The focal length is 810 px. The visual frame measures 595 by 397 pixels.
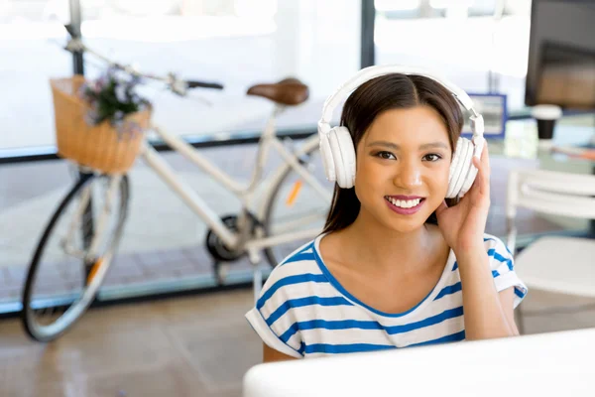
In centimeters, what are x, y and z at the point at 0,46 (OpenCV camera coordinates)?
(-118, -61, 323)

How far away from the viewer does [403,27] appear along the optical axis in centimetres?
375

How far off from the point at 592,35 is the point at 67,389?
232cm

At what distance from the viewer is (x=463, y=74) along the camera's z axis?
12.9 feet

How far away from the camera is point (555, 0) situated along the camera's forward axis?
3020 mm

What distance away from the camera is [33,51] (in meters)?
3.26

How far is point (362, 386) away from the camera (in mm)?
525

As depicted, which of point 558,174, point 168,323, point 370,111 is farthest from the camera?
point 168,323

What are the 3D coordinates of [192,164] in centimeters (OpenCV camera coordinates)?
(-45, -15, 347)

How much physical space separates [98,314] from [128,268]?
30 centimetres

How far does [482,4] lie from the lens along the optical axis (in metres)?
3.82

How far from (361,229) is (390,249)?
0.19 ft

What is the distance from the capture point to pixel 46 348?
3.09 meters

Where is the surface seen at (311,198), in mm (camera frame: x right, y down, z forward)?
(61, -2, 3416)

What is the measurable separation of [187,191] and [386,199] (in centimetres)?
213

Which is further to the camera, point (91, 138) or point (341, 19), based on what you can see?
point (341, 19)

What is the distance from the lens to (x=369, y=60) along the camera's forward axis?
3717mm

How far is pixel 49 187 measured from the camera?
11.3 feet

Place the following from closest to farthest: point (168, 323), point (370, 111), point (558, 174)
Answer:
point (370, 111) < point (558, 174) < point (168, 323)

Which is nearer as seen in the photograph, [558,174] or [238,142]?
[558,174]

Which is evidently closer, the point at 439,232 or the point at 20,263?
the point at 439,232

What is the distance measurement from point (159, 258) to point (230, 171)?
0.52 m

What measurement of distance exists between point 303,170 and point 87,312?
1.12 meters
